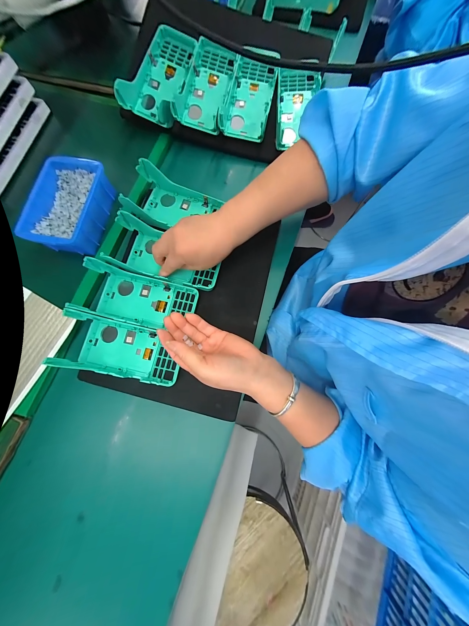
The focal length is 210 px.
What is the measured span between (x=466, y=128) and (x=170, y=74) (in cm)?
47.4

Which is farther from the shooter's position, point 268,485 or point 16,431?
point 268,485

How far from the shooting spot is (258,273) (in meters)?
0.340

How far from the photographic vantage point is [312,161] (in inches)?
9.73

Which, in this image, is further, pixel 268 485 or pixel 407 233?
pixel 268 485

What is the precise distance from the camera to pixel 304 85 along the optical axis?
0.390m

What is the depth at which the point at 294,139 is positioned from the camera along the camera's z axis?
1.250 ft

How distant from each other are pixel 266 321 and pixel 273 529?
1.700 feet

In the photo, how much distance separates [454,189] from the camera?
0.170 m

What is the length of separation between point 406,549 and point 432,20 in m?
0.890

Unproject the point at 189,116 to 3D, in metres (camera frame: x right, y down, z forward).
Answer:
(-0.083, -0.362, 0.388)

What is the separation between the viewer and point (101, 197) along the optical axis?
350 millimetres

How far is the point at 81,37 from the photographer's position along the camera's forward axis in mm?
496

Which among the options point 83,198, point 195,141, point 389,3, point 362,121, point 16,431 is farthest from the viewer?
point 389,3

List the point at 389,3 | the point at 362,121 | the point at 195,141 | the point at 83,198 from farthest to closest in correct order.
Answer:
the point at 389,3 → the point at 195,141 → the point at 83,198 → the point at 362,121

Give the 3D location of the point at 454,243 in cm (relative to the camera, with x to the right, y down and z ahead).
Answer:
(12.0, -3.8, 11.4)

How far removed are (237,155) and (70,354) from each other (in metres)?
0.457

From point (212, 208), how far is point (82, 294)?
26.0 centimetres

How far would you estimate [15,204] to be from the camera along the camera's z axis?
0.396 metres

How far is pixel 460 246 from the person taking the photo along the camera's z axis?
11.4cm

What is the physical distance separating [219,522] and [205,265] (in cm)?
62.3

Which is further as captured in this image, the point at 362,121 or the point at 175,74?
the point at 175,74

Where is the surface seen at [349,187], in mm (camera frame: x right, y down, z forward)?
(149, -163, 273)
